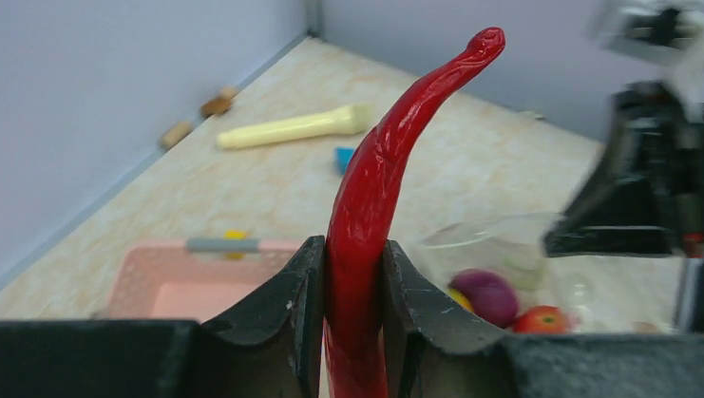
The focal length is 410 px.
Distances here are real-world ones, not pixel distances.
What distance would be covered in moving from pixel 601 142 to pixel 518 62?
0.665 ft

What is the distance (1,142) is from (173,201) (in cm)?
20.1

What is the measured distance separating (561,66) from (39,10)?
2.320ft

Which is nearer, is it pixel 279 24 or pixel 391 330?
pixel 391 330

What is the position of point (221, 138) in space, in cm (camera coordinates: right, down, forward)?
(-19.9, -9.3, 62.5)

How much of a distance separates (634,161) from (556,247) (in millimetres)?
86

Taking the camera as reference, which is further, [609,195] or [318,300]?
[609,195]

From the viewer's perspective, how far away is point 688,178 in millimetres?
234

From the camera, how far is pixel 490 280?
427 mm

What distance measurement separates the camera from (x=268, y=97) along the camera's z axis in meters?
0.715

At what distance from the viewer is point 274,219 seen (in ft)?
1.837

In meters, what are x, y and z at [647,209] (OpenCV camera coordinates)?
(0.188, 0.007, 0.258)

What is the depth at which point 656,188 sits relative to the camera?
24.4 centimetres

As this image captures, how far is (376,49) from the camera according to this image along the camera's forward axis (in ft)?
2.720

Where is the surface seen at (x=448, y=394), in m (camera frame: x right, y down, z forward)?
(0.013, 0.025, 0.053)

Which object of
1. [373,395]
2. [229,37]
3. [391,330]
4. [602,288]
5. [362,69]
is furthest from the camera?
[362,69]

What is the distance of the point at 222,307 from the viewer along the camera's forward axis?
0.484m

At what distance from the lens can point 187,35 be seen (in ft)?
2.015

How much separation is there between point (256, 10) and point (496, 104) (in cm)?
44.7

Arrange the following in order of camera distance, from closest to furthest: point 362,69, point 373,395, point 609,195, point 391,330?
1. point 391,330
2. point 373,395
3. point 609,195
4. point 362,69

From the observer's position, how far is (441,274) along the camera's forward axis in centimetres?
50.9

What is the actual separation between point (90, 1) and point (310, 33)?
18.35 inches

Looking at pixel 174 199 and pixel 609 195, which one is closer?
pixel 609 195
